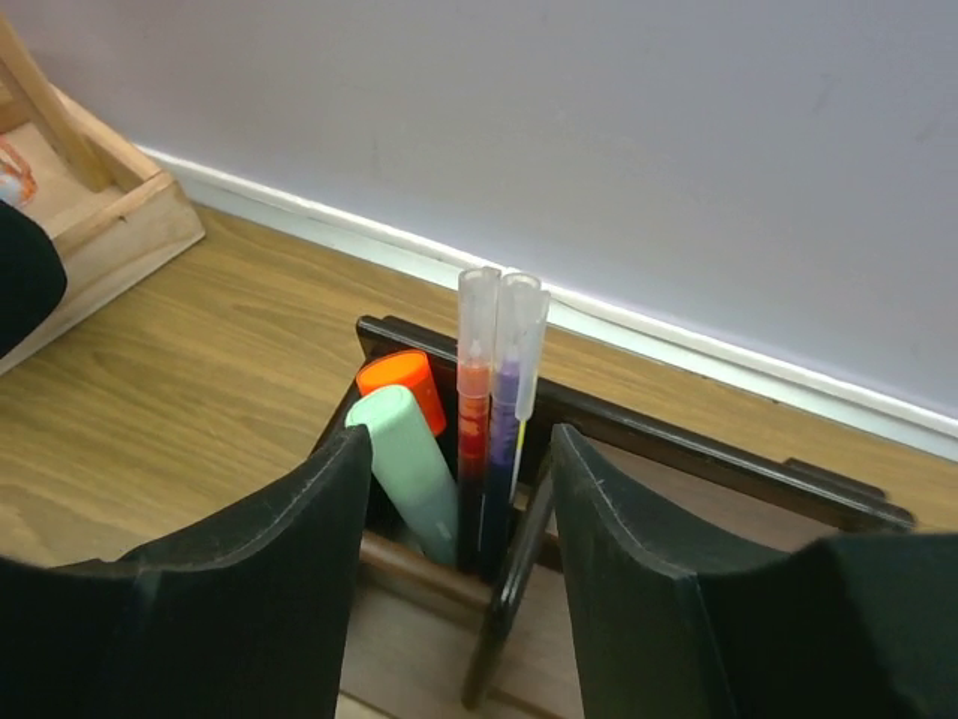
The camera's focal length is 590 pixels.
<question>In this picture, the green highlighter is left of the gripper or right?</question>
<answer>Left.</answer>
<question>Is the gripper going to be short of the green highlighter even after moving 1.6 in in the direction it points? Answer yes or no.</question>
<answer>No.</answer>
